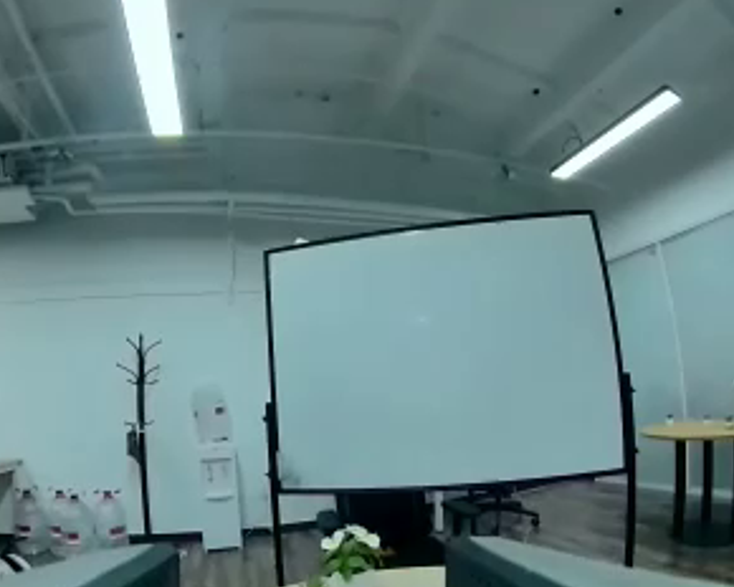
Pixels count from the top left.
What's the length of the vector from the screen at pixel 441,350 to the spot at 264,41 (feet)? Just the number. 8.6
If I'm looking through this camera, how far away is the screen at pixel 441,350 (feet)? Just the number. 4.1
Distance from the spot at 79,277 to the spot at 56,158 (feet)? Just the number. 3.4
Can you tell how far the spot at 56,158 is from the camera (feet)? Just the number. 7.8
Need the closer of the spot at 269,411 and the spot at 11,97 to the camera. spot at 269,411
